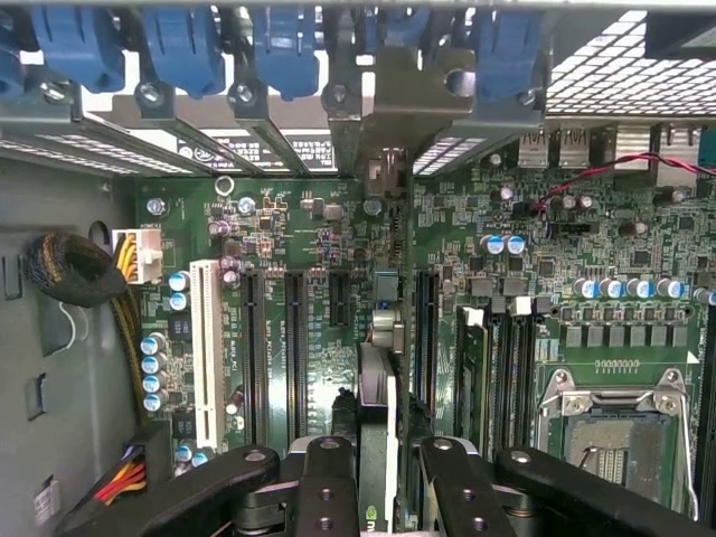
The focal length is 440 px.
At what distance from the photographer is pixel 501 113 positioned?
9.5 cm

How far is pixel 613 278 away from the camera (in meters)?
0.210

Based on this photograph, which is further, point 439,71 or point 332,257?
point 332,257

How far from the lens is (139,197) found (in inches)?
7.95

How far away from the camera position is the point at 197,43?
0.264 feet

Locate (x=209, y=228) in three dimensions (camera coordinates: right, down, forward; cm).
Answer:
(-6.5, -2.0, 19.6)

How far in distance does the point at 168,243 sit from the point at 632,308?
0.224m

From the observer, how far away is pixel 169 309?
208mm

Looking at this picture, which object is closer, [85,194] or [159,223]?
[85,194]

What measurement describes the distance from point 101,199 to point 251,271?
0.070 meters

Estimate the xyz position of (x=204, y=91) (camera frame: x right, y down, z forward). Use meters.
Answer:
(-0.031, -0.037, 0.089)

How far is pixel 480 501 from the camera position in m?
0.080

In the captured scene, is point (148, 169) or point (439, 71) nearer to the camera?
point (439, 71)

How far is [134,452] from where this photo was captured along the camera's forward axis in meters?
0.190

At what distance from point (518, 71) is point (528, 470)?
8.3 cm

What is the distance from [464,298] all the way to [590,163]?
8.1cm

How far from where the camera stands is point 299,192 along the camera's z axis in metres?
0.204
